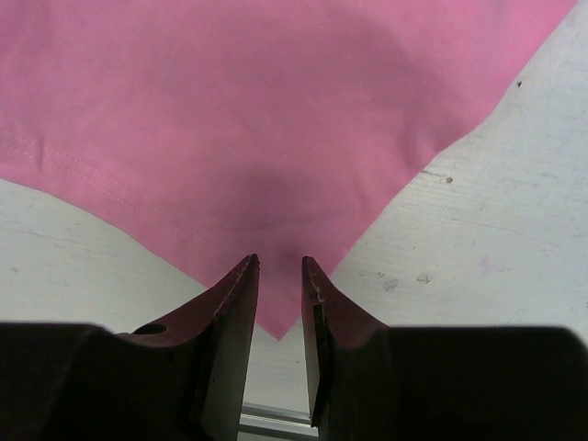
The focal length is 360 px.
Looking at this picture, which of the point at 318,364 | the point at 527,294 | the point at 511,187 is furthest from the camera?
the point at 527,294

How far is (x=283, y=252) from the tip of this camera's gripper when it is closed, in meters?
0.017

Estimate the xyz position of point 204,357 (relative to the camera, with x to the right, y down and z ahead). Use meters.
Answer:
(-0.016, 0.024, 0.064)

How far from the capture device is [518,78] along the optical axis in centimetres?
12.7

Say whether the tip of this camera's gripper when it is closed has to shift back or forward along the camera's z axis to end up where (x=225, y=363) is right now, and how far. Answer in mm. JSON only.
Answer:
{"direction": "back", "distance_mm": 65}

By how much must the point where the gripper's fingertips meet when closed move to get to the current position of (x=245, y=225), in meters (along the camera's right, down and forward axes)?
(-0.015, -0.017, 0.012)

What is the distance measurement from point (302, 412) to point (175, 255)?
4.80 inches

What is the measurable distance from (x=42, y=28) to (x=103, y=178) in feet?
0.189

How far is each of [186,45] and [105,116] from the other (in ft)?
0.145

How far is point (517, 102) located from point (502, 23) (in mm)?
28

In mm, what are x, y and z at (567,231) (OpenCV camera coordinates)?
(115, 2, 150)

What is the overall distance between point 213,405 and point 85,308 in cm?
15.2

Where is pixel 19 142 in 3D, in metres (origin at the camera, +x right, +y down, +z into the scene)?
(-0.115, -0.035, 0.149)

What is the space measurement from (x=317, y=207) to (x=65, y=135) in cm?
10.8

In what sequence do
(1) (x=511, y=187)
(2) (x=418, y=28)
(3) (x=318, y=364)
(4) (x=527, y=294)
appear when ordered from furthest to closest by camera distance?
1. (4) (x=527, y=294)
2. (1) (x=511, y=187)
3. (2) (x=418, y=28)
4. (3) (x=318, y=364)

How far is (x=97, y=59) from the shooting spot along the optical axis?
0.437 feet

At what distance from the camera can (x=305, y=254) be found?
16.5cm

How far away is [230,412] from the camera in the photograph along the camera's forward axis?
93 millimetres

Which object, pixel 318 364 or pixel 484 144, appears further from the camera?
pixel 484 144

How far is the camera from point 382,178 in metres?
0.147

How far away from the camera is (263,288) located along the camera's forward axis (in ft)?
0.573

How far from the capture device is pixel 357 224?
0.157 meters

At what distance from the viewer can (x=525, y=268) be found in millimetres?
160

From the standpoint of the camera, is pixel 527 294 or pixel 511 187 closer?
pixel 511 187

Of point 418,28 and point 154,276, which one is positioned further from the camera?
point 154,276

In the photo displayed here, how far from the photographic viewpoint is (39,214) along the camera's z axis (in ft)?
0.548

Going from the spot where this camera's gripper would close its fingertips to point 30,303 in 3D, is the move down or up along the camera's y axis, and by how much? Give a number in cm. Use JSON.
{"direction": "down", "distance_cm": 2.5}
